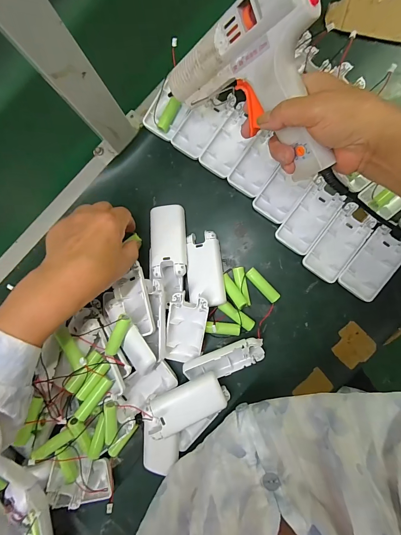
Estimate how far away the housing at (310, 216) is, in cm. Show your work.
Opposite edges: (332, 189), (288, 248)
Physical span ≈ 9.1 cm
Span in pixels = √((332 - 288)² + (248 - 189)²) = 74 px
Focal length ≈ 280 px
Depth = focal length · physical span / span in pixels = 280 · 9.1 / 74 = 34.4 cm
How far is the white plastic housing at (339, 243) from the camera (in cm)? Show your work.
Opposite edges: (363, 210), (315, 275)
Physical span ≈ 9.8 cm
Span in pixels = √((363 - 315)² + (275 - 210)²) = 81 px
Depth = focal length · physical span / span in pixels = 280 · 9.8 / 81 = 33.9 cm
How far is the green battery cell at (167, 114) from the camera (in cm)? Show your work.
Opposite edges: (176, 99), (160, 130)
Physical span ≈ 4.6 cm
Span in pixels = √((176 - 160)² + (130 - 99)²) = 35 px
Depth = focal length · physical span / span in pixels = 280 · 4.6 / 35 = 36.8 cm
